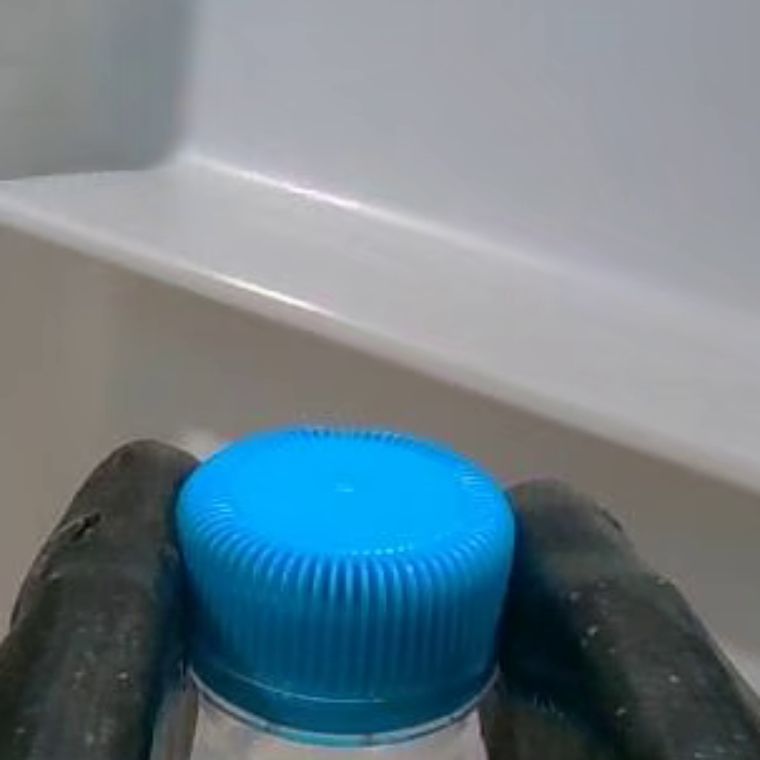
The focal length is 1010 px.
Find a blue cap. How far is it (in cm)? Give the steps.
Pixel: (344, 553)
Edges: (189, 581), (505, 581)
Span in pixels = 505 − 189 = 316 px
Physical span ≈ 2.5 cm
Distance from the camera = focal length × physical span / span in pixels = 1010 × 2.5 / 316 = 8.0 cm
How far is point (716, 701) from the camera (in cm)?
6.4
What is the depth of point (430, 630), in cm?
7.7
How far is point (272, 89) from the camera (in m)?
0.297
